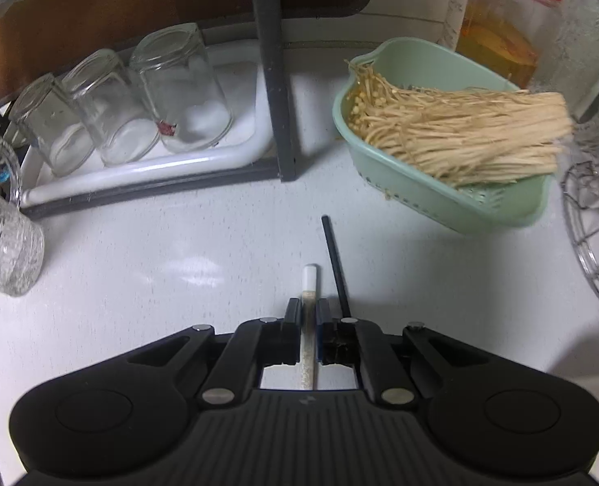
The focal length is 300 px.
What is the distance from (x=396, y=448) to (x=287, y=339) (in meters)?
0.065

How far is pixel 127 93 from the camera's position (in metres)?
0.193

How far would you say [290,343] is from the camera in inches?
4.03

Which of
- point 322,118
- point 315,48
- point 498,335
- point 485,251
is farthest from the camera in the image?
point 315,48

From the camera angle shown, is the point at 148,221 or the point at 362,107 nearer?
the point at 362,107

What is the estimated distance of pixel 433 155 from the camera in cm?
16.5

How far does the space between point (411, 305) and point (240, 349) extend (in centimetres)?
13.3

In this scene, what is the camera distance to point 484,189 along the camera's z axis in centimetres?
20.1

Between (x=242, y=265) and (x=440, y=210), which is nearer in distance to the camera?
(x=440, y=210)

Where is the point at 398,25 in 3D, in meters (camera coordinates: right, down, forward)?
(0.103, -0.231, 0.250)

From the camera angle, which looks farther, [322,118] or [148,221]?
[322,118]

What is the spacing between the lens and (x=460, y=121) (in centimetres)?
15.6

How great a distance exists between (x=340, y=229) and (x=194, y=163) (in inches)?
4.35

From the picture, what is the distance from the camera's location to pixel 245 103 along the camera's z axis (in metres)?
0.236

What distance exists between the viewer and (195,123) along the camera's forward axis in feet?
0.708

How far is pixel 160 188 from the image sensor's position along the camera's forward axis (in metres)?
0.215

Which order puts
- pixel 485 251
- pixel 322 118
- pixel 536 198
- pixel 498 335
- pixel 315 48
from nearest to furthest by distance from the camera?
pixel 536 198, pixel 498 335, pixel 485 251, pixel 322 118, pixel 315 48

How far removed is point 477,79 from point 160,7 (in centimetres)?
24.6

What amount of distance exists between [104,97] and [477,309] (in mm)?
316

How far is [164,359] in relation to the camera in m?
0.075

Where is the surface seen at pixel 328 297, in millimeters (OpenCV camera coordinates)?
(18, 34, 188)

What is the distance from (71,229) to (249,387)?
24.6cm

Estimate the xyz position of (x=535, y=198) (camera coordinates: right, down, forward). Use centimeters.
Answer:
(14.1, -2.6, 14.2)
